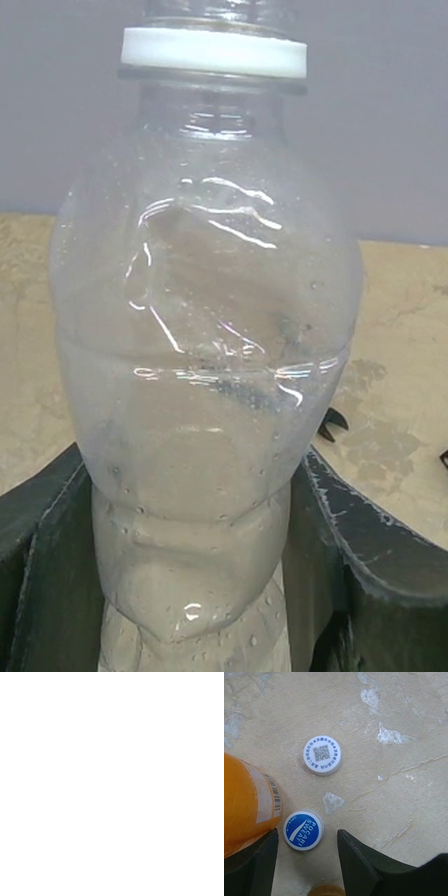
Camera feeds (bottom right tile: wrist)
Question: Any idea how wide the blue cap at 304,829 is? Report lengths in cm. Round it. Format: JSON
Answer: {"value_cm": 3}

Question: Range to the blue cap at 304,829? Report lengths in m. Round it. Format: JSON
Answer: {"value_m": 0.15}

